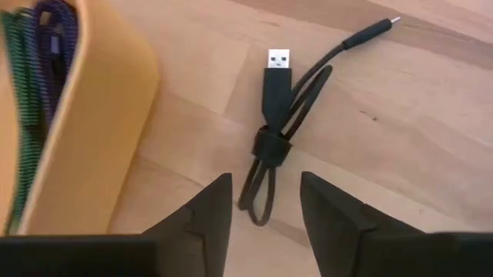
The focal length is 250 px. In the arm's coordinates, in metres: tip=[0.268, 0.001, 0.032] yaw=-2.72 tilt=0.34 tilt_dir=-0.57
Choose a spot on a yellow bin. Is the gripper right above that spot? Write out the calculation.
Yellow bin: at (92, 115)
Spot straight below the gripper: (274, 168)
Error right in the picture ≈ -0.071 m
Error up in the picture ≈ 0.030 m
Picture right, in the arm's axes = (cos(yaw), sin(yaw)) = (cos(-2.72), sin(-2.72)) = (-0.912, -0.409)
Picture up, in the arm's axes = (-sin(yaw), cos(yaw)) = (0.409, -0.912)
Move = error right * picture right + error up * picture up = -0.071 * (-0.912, -0.409) + 0.030 * (0.409, -0.912) = (0.077, 0.002) m
New position = tip + move = (0.268, 0.001) + (0.077, 0.002) = (0.345, 0.003) m
Length of the move = sqrt(0.077^2 + 0.002^2) = 0.077 m
Lined up (within 0.02 m)? 0.077 >= 0.02, so no
